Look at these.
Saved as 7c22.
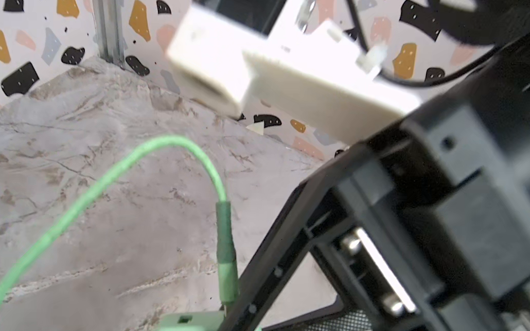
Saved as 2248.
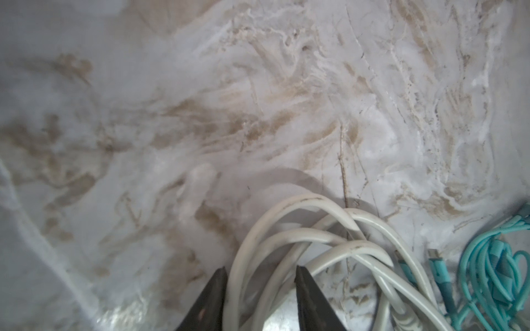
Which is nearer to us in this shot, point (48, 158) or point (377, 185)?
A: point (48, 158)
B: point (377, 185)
A
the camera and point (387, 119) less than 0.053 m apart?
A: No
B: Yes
A
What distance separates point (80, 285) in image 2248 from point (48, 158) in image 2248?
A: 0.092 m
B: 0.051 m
B
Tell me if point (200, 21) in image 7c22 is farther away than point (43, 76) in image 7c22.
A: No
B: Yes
A
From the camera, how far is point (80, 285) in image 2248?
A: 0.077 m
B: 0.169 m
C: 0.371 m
A
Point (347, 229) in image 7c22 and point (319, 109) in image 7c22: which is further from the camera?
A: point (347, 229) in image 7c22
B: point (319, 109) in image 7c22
B
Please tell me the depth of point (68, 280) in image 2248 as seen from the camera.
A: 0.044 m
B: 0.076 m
B
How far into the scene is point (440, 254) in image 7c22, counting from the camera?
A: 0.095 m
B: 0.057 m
A
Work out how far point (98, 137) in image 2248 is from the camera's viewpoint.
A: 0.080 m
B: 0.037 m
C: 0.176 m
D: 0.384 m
A
